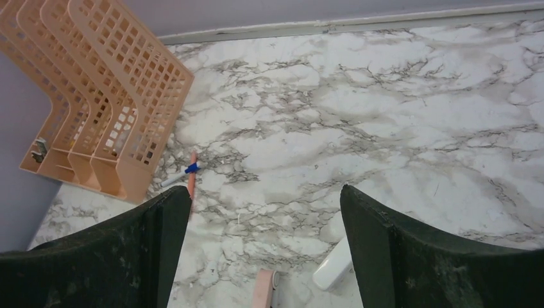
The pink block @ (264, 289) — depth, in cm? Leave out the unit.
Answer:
38.4
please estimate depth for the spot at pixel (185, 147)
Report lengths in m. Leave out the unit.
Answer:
0.592
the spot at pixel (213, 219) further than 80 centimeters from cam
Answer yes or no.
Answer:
no
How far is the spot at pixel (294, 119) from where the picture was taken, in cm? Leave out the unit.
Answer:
51.6
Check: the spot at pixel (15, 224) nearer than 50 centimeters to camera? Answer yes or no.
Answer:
no
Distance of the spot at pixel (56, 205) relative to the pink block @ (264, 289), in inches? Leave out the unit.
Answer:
23.8
